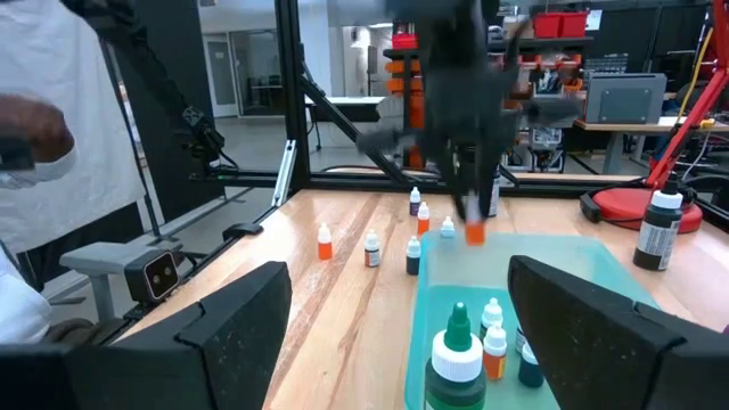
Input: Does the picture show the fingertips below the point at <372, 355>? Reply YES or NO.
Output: NO
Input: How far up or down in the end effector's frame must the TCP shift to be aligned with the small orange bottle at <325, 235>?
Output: down 0.154m
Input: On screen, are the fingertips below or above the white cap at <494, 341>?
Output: above
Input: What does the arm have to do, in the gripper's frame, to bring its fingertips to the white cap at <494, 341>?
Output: right 0.092m, then down 0.145m, then forward 0.138m
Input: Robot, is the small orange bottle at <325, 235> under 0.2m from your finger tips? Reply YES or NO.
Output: NO
